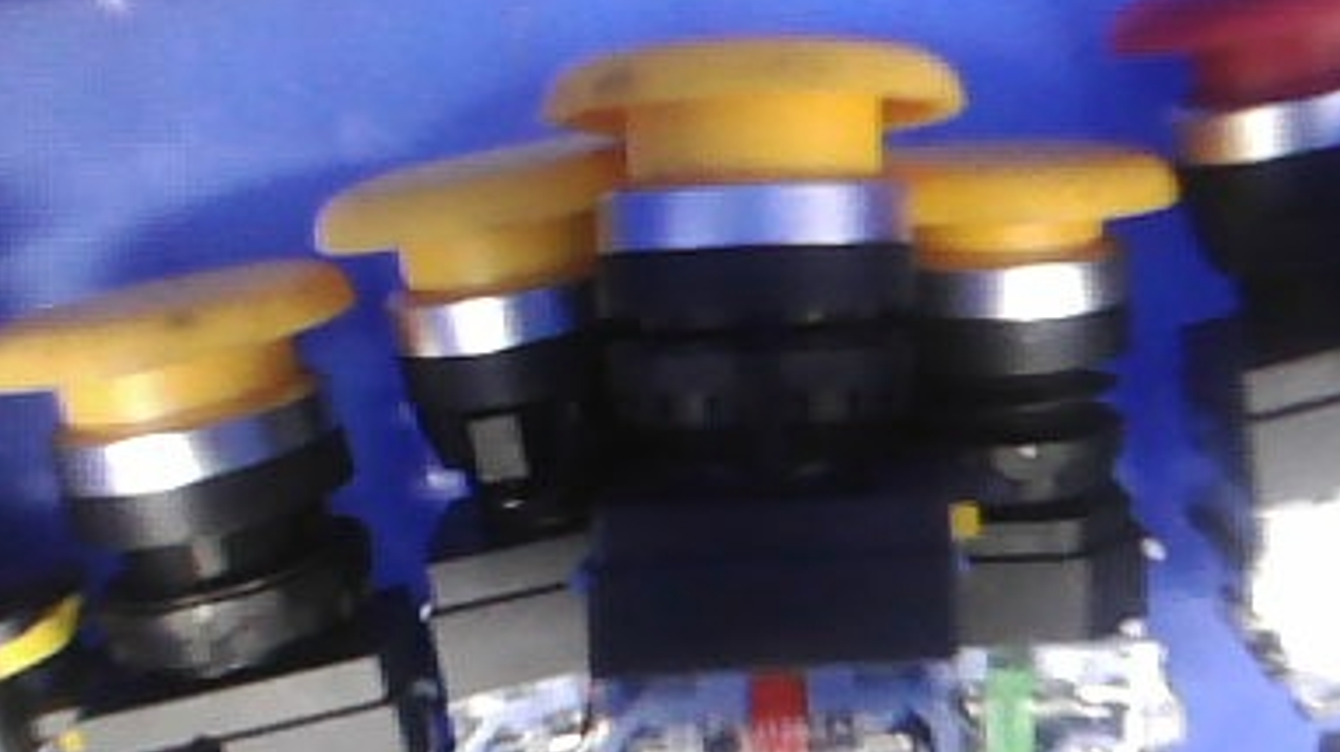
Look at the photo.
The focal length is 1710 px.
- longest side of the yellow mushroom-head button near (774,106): 37 mm
